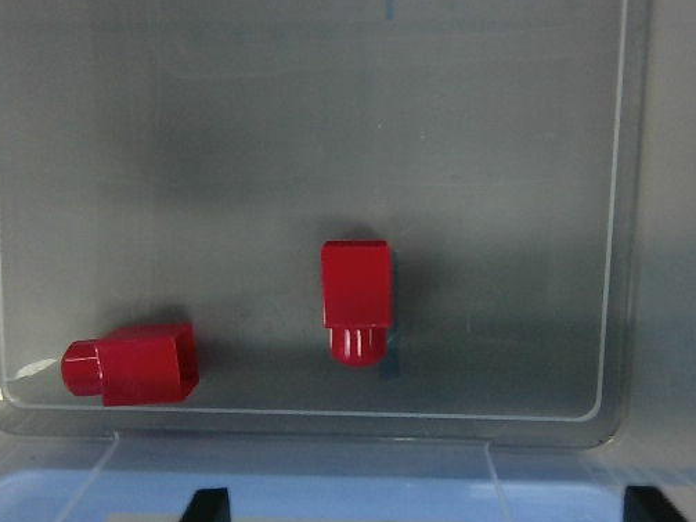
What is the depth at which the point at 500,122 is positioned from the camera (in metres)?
0.313

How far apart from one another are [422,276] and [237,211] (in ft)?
0.322

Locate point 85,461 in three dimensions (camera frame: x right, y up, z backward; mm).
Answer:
(-132, -101, -328)

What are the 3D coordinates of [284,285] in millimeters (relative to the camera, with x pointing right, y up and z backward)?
(-32, -13, -325)

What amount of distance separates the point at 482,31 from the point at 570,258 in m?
0.121

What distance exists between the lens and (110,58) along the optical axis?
0.315m

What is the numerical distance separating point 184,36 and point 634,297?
25.7 cm

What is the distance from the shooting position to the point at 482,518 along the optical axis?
334mm

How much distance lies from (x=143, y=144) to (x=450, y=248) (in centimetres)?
16.0

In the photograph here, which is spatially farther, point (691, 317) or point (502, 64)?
point (502, 64)

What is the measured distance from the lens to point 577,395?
328 mm

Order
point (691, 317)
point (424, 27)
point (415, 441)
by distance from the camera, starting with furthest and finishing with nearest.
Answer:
1. point (415, 441)
2. point (424, 27)
3. point (691, 317)

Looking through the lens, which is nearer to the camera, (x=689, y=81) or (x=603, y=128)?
(x=689, y=81)

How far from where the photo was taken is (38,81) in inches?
12.47

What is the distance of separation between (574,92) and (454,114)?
6.1cm

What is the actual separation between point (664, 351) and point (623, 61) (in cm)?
14.2

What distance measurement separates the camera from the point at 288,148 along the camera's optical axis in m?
0.317

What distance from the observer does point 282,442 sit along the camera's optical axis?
33.5 centimetres

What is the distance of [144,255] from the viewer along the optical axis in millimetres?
325

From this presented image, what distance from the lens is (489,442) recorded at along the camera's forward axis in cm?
33.3

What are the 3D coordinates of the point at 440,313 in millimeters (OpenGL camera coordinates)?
(47, -27, -325)

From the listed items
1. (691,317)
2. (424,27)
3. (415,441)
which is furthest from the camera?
(415,441)

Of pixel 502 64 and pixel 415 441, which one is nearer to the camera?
pixel 502 64
